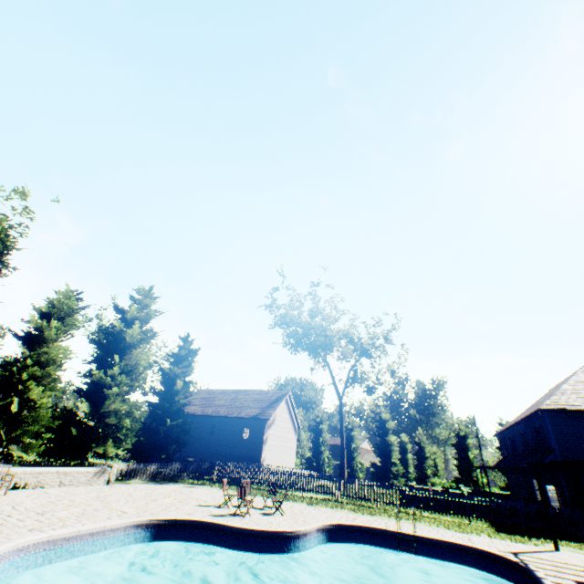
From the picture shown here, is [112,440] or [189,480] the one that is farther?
[189,480]

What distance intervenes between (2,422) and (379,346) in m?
34.6

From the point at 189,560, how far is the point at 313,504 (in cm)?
941

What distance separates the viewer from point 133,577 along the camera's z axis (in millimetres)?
9867

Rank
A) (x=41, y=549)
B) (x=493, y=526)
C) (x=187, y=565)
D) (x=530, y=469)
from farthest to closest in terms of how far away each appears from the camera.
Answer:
(x=530, y=469) → (x=493, y=526) → (x=187, y=565) → (x=41, y=549)

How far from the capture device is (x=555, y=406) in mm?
20500

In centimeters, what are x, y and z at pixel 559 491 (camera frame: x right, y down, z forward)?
(1800, 1340, 1962)

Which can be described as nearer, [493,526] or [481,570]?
[481,570]

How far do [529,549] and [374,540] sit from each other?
20.3 feet

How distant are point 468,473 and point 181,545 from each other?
4454 cm

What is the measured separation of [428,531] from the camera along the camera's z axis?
43.9 feet

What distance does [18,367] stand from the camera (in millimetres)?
15445

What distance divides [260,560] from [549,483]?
23.1 meters

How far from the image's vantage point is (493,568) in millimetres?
10812

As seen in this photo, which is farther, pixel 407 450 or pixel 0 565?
pixel 407 450

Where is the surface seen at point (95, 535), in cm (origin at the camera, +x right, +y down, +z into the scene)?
(-611, 755, 907)

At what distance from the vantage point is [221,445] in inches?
1432

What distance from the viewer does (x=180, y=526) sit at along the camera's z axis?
11023 mm

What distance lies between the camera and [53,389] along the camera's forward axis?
57.3ft

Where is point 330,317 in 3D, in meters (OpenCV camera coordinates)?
(4.47, 2.89, 33.66)

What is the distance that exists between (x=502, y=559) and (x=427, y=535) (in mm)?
2692

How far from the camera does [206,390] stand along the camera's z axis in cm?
4684

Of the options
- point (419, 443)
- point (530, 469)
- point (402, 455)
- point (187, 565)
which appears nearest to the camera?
point (187, 565)
